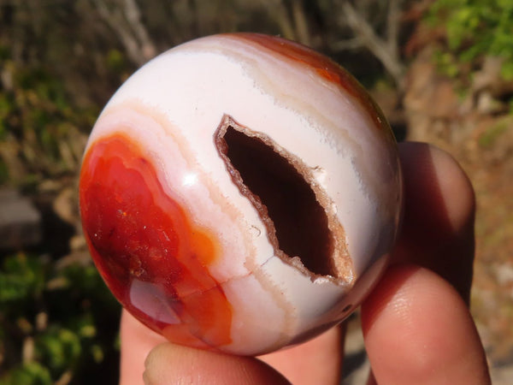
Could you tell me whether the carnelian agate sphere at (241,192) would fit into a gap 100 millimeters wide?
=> Yes
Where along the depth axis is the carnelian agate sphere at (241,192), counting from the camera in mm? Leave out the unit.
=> 112
